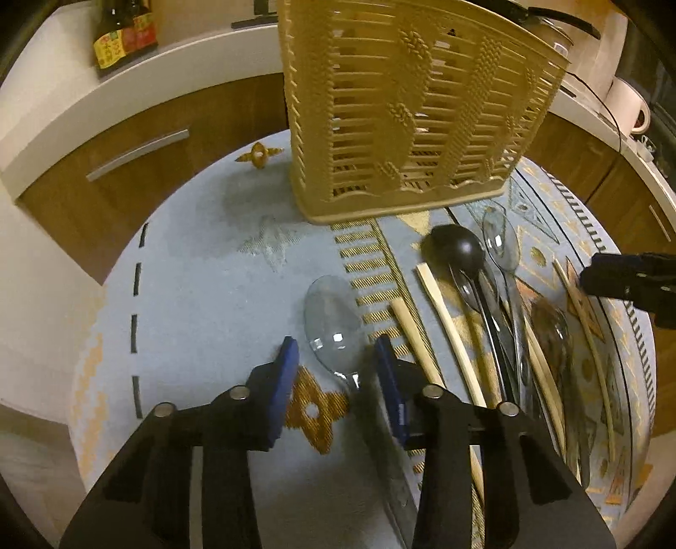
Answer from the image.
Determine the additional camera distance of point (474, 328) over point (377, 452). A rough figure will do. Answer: Roughly 32 millimetres farther from the camera.
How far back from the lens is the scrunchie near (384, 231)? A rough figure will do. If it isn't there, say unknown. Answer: unknown
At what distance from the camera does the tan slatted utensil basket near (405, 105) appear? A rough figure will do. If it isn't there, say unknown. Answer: I'd say 103 millimetres.
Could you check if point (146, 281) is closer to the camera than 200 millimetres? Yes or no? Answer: Yes.
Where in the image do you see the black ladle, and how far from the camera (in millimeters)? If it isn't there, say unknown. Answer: (456, 249), 144 millimetres
